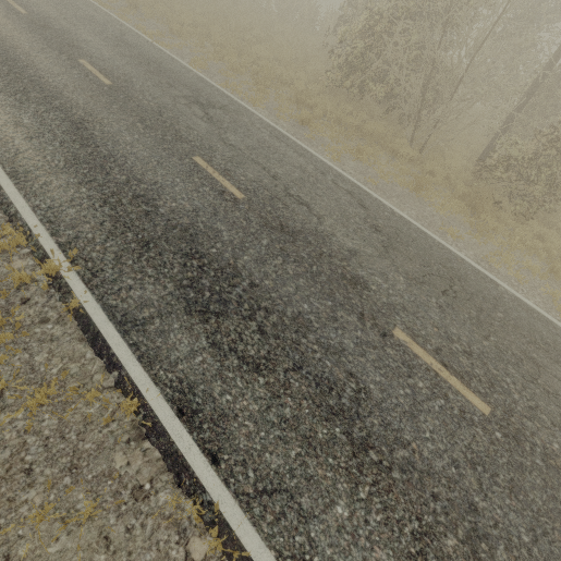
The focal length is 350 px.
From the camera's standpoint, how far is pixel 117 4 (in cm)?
1603

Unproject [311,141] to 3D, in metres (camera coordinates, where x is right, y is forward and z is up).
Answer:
(0.97, 10.94, 4.48)

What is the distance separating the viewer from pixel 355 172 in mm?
10228

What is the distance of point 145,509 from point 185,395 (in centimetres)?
119

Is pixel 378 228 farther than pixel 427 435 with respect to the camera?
Yes

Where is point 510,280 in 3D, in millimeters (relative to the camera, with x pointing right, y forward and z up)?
(5491, 8345, 22)

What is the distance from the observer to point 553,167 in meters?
10.1

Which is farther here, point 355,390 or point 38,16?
point 38,16

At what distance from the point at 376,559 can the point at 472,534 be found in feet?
4.10

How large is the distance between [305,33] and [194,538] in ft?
86.3

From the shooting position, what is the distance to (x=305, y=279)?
20.5 ft

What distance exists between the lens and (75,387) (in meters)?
4.27

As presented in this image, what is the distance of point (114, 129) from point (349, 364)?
7450mm

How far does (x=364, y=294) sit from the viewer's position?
6.36 meters

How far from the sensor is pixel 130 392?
4412 millimetres

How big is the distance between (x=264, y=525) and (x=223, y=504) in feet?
1.55

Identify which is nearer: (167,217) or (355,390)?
(355,390)

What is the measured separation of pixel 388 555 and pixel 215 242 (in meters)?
4.97

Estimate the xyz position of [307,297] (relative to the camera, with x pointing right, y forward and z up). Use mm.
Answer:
(464, 5970, -282)

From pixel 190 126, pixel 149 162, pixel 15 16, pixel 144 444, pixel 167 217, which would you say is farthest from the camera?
pixel 15 16

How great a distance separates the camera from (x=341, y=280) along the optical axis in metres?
6.46

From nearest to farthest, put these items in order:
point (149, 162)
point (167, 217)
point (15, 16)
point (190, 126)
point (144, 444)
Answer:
point (144, 444) < point (167, 217) < point (149, 162) < point (190, 126) < point (15, 16)

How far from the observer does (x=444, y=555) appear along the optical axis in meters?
3.97
